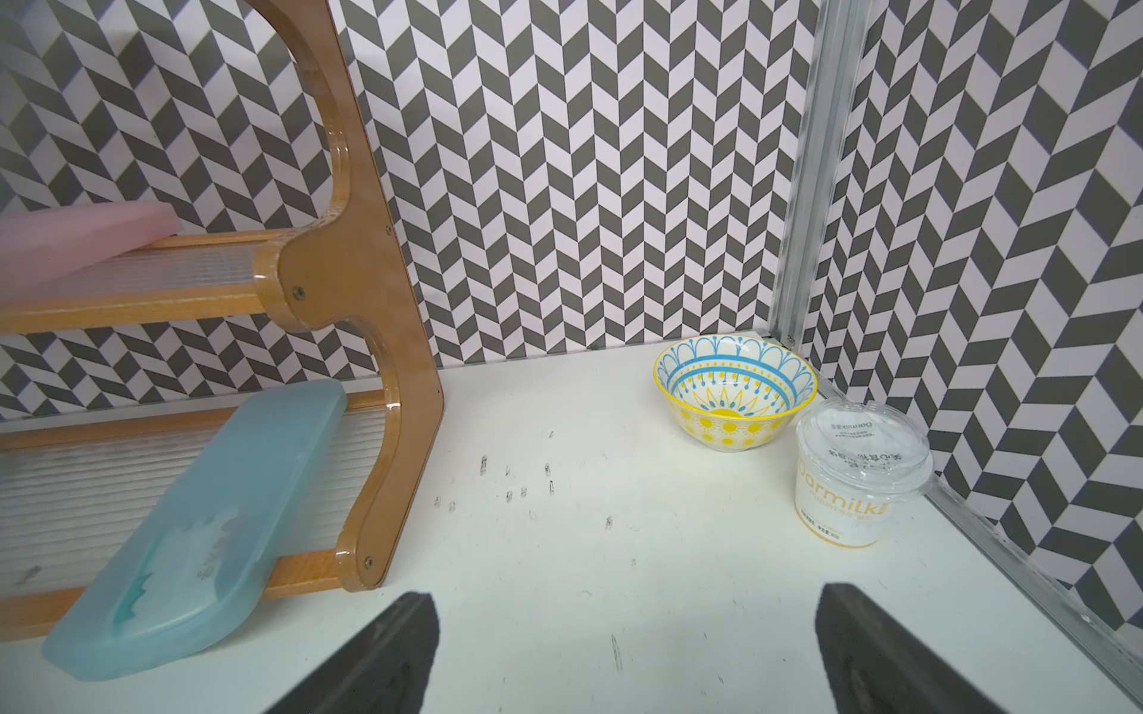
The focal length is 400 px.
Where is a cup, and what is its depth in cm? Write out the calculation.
Position in the image: (861, 475)
Edge pixels: (801, 518), (901, 413)
Span in pixels = sqrt((901 - 801)^2 + (518 - 413)^2) = 145 px
Actual span: about 8.7 cm
Depth = focal length * actual span / span in pixels = 400 * 8.7 / 145 = 24.0 cm
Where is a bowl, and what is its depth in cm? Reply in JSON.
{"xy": [736, 390], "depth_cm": 36.3}
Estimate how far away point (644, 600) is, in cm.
22.7
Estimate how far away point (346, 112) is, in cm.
25.2
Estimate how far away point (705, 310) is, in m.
0.522
